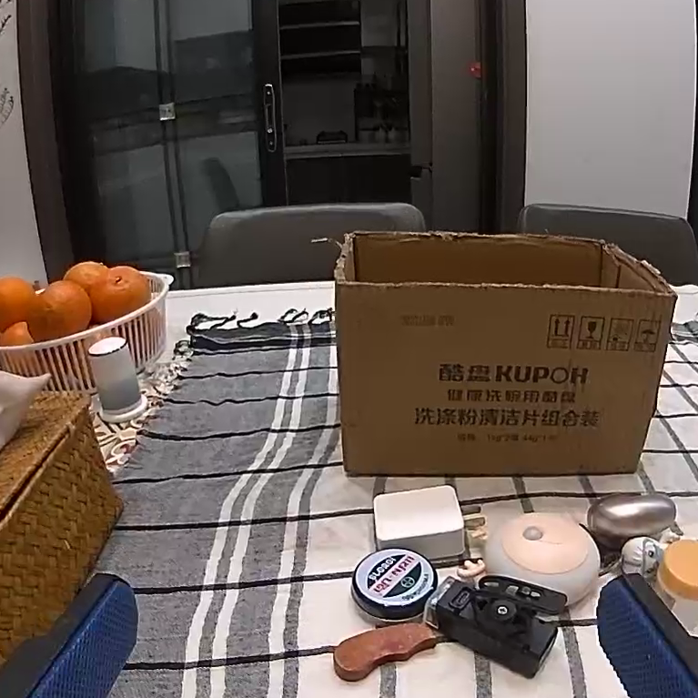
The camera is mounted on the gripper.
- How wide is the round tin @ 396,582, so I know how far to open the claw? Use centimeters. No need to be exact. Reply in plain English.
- From the image, the width of the round tin @ 396,582 is estimated at 5 cm.
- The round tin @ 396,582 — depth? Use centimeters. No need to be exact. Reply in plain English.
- Along the camera's viewing axis, the round tin @ 396,582 is 30 cm out.
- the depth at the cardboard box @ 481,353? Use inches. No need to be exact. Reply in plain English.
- The depth of the cardboard box @ 481,353 is 14 in.
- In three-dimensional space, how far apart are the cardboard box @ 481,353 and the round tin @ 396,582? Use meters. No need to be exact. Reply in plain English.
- As the crow flies, the cardboard box @ 481,353 to the round tin @ 396,582 is 0.15 m.
